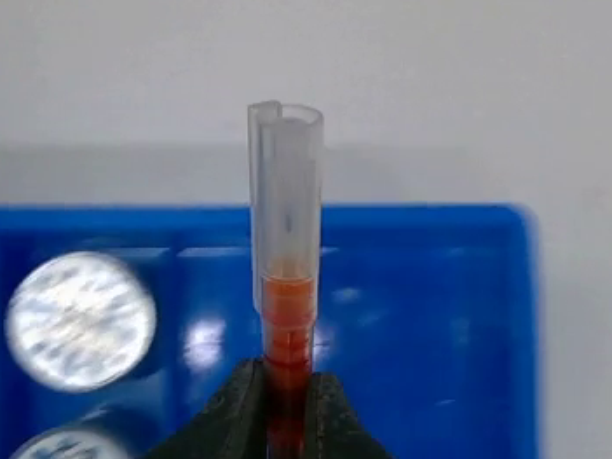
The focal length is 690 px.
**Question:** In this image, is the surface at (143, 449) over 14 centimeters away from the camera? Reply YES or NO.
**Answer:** YES

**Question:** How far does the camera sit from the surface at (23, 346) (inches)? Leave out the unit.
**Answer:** 12.0

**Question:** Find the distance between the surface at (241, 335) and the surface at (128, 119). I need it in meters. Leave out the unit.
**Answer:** 0.138

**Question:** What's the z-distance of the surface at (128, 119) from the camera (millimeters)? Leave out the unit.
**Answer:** 396

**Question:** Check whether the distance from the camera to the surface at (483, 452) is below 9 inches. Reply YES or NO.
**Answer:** NO

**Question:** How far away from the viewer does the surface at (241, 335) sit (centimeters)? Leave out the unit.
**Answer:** 38.2

